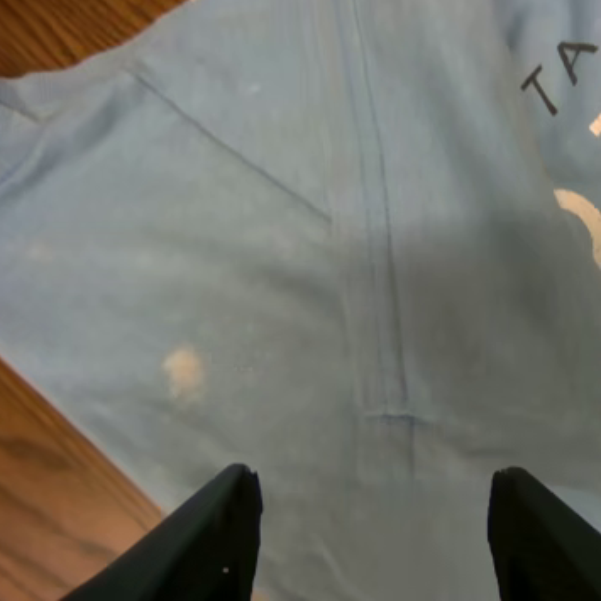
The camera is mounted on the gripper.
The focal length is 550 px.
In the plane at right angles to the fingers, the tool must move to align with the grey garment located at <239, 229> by 4 cm to the left and 2 cm up.
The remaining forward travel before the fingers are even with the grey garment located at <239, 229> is 9 cm.
